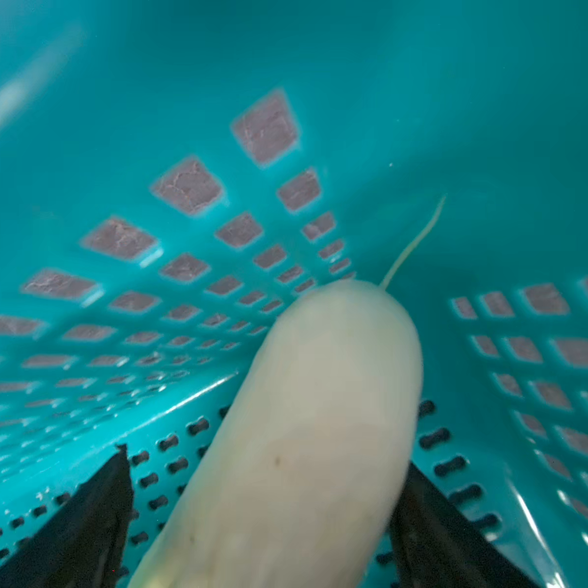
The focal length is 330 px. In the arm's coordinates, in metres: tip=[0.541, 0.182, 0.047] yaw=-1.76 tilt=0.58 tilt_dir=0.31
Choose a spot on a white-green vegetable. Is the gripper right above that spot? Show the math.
White-green vegetable: pixel (279, 519)
Going straight down, the gripper lands at: (253, 471)
Offset right in the picture: about 0.013 m
Offset up in the picture: about 0.005 m (measured parallel to the ground, though from here the point appears below the landing spot)
Picture right, in the arm's axes = (cos(yaw), sin(yaw)) = (cos(-1.76), sin(-1.76)) = (-0.188, -0.982)
Picture up, in the arm's axes = (-sin(yaw), cos(yaw)) = (0.982, -0.188)
Move = offset right * picture right + offset up * picture up = 0.013 * (-0.188, -0.982) + 0.005 * (0.982, -0.188) = (0.002, -0.014) m
New position = tip + move = (0.541, 0.182) + (0.002, -0.014) = (0.543, 0.168) m
Length of the move = sqrt(0.002^2 + (-0.014)^2) = 0.014 m
Lined up (within 0.02 m)? 0.014 < 0.02, so yes
